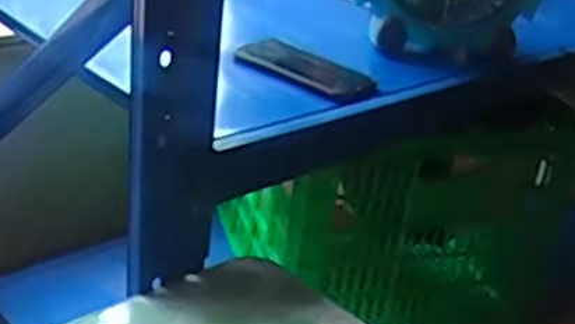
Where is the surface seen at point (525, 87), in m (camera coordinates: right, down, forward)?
(0.326, -0.102, 1.133)

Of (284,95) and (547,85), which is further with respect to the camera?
(547,85)

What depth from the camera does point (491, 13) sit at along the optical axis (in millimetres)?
1042

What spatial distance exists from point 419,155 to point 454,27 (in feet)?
0.56

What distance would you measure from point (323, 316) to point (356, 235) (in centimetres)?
42.6

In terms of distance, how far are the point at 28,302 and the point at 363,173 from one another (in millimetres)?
587

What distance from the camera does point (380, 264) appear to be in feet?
3.93

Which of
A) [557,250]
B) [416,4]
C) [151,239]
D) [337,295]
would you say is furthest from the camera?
[557,250]

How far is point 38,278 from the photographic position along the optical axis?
51.28 inches

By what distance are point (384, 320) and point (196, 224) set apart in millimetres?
530

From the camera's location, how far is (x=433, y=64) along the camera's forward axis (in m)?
1.06

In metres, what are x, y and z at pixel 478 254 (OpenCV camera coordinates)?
(0.318, 0.155, 1.376)

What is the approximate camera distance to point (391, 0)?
1.02 m

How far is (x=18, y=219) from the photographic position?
1.26 meters

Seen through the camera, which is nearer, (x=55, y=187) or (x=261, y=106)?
(x=261, y=106)

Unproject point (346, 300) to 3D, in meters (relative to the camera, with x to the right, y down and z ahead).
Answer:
(0.084, 0.197, 1.169)

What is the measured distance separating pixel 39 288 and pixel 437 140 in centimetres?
66.8

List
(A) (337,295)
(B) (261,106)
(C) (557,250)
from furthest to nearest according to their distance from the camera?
1. (C) (557,250)
2. (A) (337,295)
3. (B) (261,106)

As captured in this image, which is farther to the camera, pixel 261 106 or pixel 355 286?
pixel 355 286

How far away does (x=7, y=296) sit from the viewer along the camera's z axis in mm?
1298

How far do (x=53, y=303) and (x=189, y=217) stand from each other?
63.1 centimetres

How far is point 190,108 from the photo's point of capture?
71.3 cm

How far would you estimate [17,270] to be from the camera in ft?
4.26
